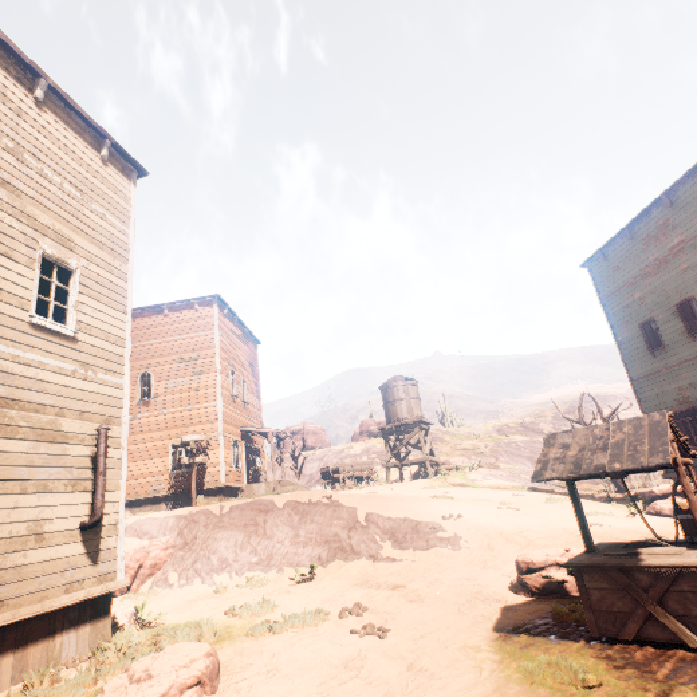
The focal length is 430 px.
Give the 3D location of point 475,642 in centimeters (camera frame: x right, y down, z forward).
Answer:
(159, 370, 547)

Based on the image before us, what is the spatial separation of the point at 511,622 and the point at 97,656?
637cm

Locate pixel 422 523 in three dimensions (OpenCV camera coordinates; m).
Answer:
(2.24, 5.30, 13.12)

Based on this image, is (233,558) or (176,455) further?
(176,455)

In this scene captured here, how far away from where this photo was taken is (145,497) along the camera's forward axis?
68.5ft

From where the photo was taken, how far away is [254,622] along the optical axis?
26.0 feet

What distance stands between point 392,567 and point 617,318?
51.5 ft

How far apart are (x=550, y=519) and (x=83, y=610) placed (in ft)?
40.5

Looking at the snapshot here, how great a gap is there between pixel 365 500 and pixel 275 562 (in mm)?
3803

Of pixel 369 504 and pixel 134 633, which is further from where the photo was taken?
pixel 369 504

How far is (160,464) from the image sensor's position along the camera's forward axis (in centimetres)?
2139

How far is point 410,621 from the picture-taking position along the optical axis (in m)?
6.72

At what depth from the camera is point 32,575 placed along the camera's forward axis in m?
6.80

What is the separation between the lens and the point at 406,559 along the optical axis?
11.8m

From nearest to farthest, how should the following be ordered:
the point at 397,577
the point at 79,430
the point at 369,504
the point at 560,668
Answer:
the point at 560,668 < the point at 79,430 < the point at 397,577 < the point at 369,504

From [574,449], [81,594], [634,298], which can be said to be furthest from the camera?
[634,298]

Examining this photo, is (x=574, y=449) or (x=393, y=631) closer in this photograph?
(x=574, y=449)

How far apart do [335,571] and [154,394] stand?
15.1m

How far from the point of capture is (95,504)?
7.82m

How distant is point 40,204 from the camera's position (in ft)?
27.7

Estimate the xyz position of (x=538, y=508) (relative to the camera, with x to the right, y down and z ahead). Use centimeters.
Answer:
(677, 573, 1554)

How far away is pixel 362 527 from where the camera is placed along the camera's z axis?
13400 mm

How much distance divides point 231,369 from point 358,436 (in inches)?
1176
